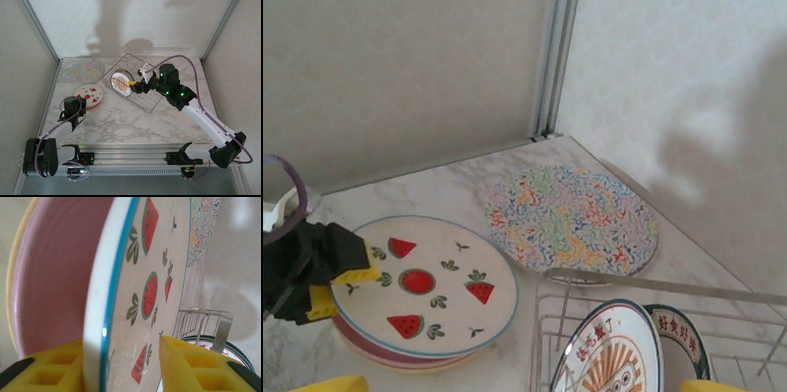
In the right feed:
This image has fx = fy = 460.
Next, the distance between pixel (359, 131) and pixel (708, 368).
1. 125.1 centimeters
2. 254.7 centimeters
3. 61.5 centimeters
3

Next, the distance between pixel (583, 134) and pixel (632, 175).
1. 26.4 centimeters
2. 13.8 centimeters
2

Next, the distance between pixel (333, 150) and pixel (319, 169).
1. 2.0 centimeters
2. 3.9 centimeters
2

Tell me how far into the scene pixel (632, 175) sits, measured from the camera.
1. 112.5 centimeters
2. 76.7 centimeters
2

